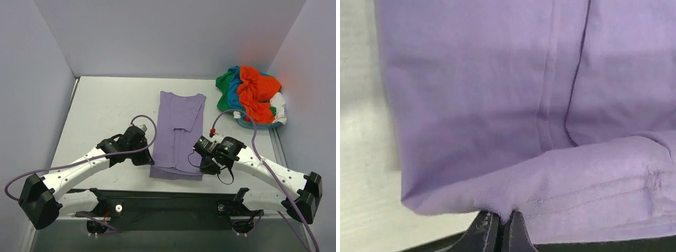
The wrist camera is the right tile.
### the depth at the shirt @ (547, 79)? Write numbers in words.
Twenty-six centimetres.

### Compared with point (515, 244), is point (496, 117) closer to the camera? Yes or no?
No.

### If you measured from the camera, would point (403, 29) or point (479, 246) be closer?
Point (479, 246).

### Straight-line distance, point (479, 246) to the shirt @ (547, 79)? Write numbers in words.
Seventeen centimetres.

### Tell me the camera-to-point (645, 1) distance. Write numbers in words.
Twenty-eight centimetres.

